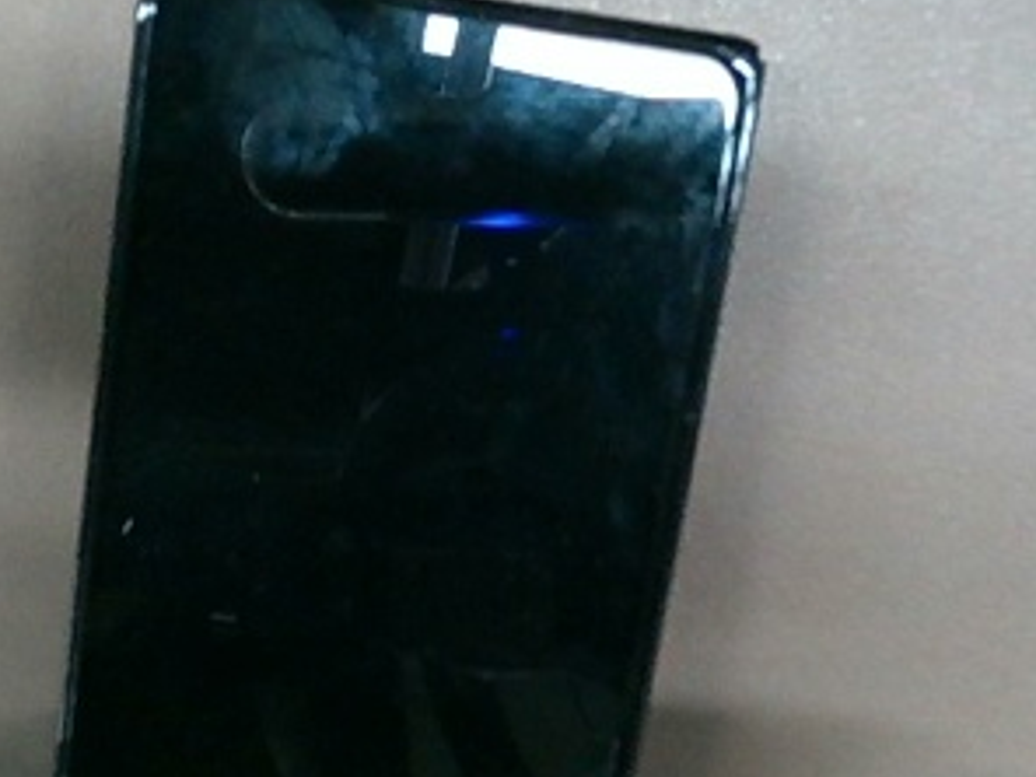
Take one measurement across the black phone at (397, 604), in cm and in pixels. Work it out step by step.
Physical span: about 6.7 cm
Edge pixels: (83, 556), (657, 644)
Span in pixels = sqrt((657 - 83)^2 + (644 - 556)^2) = 581 px
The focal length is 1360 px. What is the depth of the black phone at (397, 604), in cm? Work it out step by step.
Depth = focal length * physical span / span in pixels = 1360 * 6.7 / 581 = 15.7 cm
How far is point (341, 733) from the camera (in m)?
0.16
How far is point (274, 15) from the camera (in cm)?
14.6
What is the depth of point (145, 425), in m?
0.15
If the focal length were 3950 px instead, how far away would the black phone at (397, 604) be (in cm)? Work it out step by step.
Depth = focal length * physical span / span in pixels = 3950 * 6.7 / 581 = 45.6 cm
